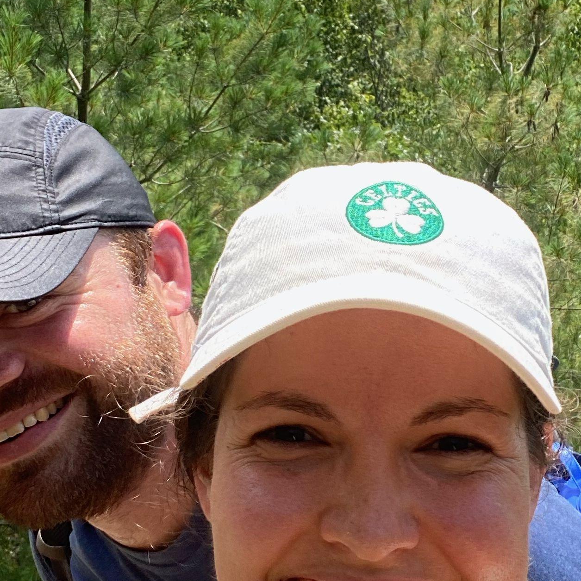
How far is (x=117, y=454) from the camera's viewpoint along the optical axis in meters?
1.41

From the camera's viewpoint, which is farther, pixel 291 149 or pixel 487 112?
pixel 487 112

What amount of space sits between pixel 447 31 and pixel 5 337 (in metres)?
5.33

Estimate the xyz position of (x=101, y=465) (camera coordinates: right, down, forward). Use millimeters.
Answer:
(-222, 207, 1418)

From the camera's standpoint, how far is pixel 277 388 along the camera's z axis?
82 centimetres

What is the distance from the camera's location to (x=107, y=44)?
12.7ft

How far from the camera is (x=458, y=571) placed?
0.80 meters

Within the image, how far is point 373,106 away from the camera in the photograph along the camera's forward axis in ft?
24.6

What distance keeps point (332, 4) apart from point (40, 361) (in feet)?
46.1

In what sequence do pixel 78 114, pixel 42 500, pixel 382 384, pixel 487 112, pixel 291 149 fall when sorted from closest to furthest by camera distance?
pixel 382 384
pixel 42 500
pixel 78 114
pixel 291 149
pixel 487 112

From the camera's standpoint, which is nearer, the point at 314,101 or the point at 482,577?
the point at 482,577

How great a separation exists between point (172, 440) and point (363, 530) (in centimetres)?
63

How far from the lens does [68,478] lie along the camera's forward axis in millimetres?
1432

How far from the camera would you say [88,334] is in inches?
58.7

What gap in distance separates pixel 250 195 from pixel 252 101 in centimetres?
35

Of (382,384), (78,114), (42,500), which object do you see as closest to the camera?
(382,384)

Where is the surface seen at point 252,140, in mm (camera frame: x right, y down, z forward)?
(-136, -548, 4255)

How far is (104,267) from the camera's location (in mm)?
1528

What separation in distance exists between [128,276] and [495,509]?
0.85 meters

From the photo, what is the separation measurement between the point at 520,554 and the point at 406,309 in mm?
198

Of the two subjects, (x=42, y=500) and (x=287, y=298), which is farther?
(x=42, y=500)

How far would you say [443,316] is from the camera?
0.77m

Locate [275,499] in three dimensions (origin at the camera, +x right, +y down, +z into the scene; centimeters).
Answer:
(-1, 14, 82)
